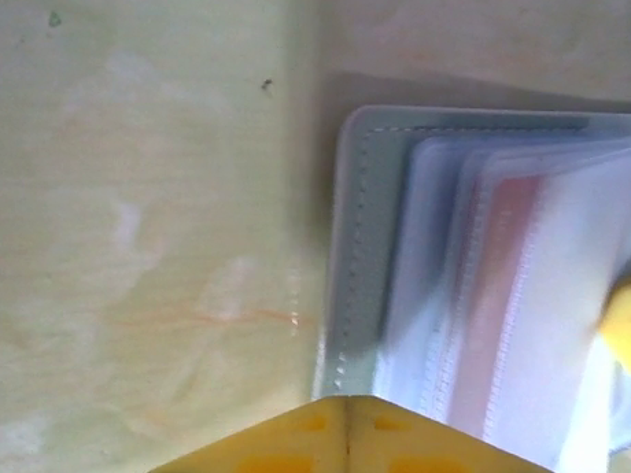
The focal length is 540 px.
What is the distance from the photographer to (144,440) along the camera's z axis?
9.3 cm

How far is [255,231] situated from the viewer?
88mm

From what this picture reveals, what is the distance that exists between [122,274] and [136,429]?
2.8 centimetres

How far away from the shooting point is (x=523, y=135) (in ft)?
0.340

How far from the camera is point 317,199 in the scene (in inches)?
3.59

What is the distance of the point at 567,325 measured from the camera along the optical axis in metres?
0.121

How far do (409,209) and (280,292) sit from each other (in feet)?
0.088

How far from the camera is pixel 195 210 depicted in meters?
0.083

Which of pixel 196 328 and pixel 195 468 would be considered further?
pixel 196 328

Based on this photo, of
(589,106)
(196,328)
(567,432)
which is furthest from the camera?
(567,432)

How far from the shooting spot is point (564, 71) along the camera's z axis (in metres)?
0.105

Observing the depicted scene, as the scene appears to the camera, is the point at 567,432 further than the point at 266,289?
Yes

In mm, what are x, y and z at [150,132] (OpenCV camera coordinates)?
(-23, -15, 76)

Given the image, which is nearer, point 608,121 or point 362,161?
point 362,161

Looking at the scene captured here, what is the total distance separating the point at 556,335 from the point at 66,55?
4.33 inches

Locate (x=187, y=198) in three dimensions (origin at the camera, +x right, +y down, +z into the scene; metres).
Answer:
(-0.019, -0.006, 0.081)

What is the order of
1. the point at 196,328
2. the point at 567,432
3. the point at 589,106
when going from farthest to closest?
the point at 567,432 > the point at 589,106 > the point at 196,328

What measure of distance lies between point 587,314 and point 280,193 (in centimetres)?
8.3

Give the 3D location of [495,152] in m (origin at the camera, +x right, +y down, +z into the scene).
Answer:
(0.033, -0.015, 0.096)

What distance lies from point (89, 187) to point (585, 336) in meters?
0.113

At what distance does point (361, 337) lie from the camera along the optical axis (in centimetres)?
10.2

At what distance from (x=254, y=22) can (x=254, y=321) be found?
4.9 cm

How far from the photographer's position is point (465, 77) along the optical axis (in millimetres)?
95
